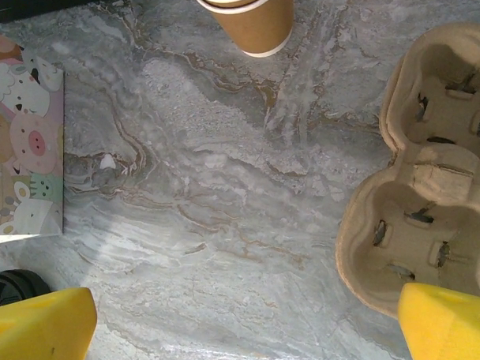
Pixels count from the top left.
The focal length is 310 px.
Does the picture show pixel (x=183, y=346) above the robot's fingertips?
no

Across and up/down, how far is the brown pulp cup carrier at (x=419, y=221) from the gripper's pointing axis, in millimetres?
139 millimetres right; 59 millimetres down

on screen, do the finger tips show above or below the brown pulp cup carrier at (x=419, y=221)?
below

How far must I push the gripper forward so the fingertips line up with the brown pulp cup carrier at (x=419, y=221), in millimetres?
139 millimetres

